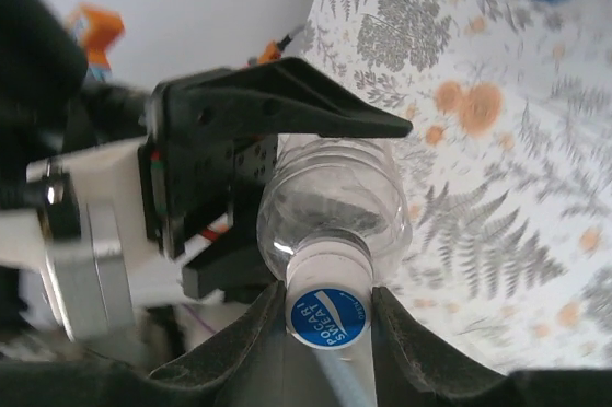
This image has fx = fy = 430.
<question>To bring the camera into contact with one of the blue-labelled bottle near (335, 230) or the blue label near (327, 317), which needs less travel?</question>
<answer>the blue label</answer>
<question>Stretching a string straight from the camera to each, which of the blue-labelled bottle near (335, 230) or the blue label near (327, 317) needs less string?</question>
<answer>the blue label</answer>
